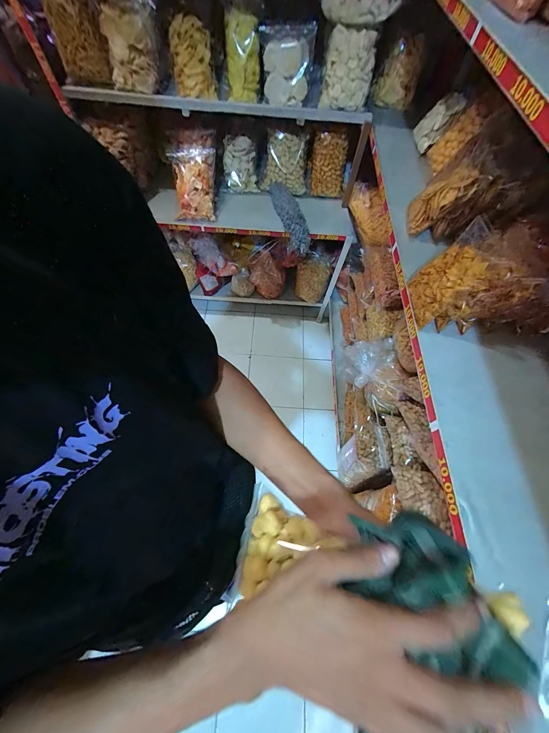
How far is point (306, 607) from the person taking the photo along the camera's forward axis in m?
0.200

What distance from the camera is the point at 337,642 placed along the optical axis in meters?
0.188

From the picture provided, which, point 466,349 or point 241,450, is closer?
point 241,450

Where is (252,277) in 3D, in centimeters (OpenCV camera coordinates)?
(-11.2, -45.2, 145.2)

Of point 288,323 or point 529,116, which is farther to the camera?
point 288,323

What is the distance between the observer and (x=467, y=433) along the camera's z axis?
0.535m

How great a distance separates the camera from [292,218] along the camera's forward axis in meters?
1.121

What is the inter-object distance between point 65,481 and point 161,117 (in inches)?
55.01

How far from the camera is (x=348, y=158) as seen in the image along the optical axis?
3.736 feet

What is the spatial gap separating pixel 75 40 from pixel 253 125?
619 millimetres

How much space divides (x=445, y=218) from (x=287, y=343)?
1.032 m

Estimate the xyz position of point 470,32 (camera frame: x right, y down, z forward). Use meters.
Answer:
(0.349, -0.596, 0.508)

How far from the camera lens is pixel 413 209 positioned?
2.533 ft

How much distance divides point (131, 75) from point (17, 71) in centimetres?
32.8

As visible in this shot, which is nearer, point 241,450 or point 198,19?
point 241,450

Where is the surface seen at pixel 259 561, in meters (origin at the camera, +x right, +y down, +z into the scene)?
(-0.015, 0.190, 0.278)

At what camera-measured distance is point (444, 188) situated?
70.3 centimetres

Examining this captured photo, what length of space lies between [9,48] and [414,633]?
1.541 meters

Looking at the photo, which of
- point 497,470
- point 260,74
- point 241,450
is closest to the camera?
point 241,450

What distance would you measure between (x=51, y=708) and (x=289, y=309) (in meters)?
1.588

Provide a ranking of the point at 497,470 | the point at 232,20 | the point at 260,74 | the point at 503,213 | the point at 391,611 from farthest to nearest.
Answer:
the point at 260,74
the point at 232,20
the point at 503,213
the point at 497,470
the point at 391,611

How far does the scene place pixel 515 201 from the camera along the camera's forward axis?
66.3 centimetres

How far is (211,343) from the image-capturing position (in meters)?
0.417
